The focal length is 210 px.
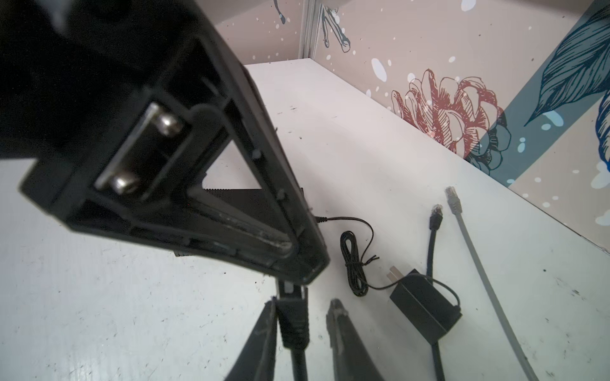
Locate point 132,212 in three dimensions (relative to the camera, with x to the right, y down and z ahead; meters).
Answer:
(-0.049, 0.007, 0.062)

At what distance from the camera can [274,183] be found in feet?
0.230

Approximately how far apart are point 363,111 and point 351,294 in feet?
1.273

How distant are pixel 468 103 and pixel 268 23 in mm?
544

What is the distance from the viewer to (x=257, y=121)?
2.38 inches

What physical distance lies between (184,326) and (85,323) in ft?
0.259

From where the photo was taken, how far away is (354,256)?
236mm

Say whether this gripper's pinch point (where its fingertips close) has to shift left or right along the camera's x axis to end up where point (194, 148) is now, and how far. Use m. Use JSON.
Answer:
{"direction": "left", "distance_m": 0.033}

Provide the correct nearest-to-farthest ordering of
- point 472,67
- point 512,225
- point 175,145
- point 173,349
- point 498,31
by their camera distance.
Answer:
point 175,145 < point 173,349 < point 512,225 < point 498,31 < point 472,67

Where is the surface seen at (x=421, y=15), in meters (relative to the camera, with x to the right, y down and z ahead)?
(0.244, -0.333, 0.443)

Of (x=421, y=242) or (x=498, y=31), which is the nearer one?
(x=421, y=242)

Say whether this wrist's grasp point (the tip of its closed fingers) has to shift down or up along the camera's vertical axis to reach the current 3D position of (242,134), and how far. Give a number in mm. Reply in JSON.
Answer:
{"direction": "up", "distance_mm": 65}

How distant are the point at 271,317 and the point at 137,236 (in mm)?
52

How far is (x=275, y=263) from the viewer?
7.9 cm

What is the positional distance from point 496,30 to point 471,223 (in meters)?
0.317

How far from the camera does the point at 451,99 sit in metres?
0.447

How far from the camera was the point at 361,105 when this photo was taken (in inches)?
20.08

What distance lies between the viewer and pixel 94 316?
183 millimetres

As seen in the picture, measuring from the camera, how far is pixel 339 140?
405 mm

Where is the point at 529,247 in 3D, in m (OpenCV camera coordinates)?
(0.313, 0.078, 0.297)

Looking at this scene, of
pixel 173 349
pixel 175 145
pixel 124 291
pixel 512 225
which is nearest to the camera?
pixel 175 145

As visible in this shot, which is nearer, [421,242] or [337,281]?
[337,281]

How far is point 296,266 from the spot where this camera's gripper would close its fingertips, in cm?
2.7

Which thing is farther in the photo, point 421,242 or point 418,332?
point 421,242

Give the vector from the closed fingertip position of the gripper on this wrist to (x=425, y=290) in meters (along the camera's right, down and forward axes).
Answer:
(0.113, 0.039, 0.104)

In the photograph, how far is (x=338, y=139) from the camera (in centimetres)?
40.5

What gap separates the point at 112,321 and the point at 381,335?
238 mm
